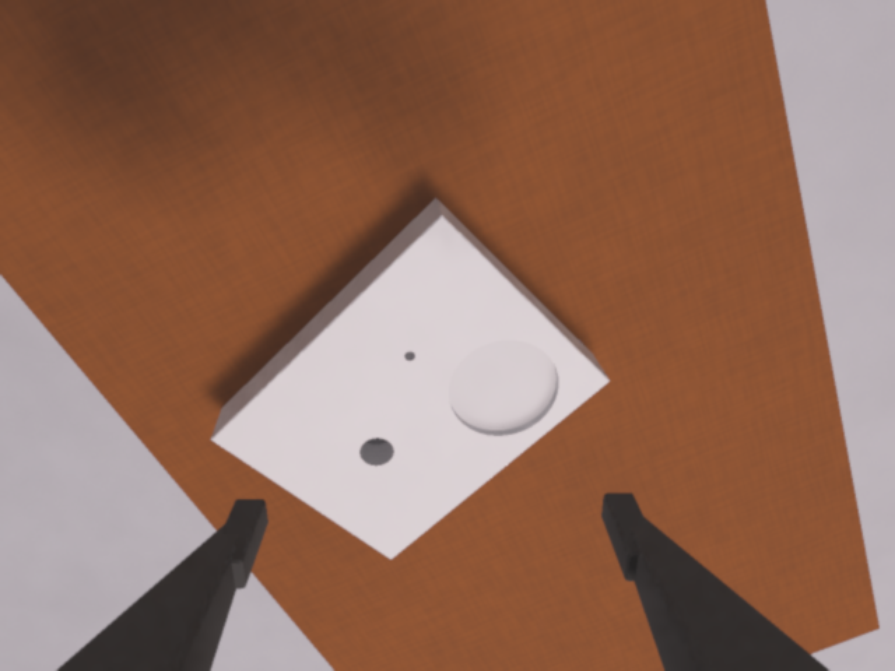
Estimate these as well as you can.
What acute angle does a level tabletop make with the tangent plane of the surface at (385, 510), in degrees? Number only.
0

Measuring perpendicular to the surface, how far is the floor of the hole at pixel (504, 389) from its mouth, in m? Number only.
0.004

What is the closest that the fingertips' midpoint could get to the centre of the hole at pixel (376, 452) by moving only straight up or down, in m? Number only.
0.059

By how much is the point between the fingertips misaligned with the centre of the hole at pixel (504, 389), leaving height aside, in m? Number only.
0.048

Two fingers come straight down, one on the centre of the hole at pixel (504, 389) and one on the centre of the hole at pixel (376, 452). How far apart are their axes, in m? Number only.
0.058

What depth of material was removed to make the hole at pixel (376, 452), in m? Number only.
0.015

